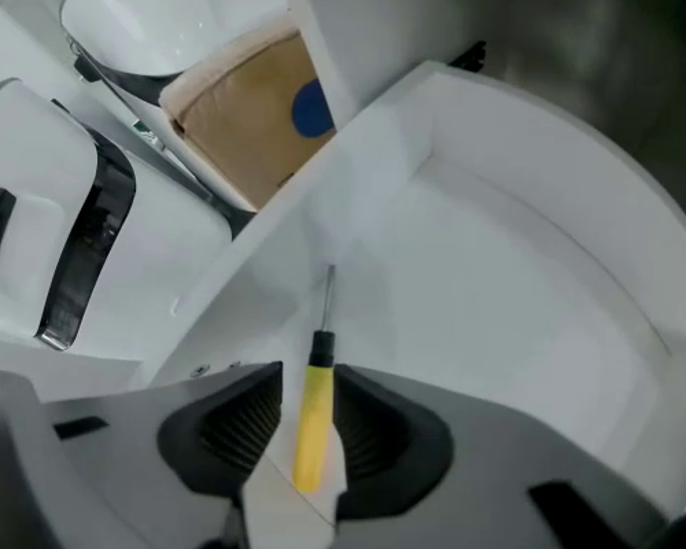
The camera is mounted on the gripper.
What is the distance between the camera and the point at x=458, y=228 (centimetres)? 14.6 centimetres
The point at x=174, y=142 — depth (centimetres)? 35.5 centimetres
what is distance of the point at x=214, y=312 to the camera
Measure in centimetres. 9.9 centimetres
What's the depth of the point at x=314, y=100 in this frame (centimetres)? 18.3 centimetres
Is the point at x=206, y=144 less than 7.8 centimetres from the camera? nope
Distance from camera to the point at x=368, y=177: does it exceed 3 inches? yep
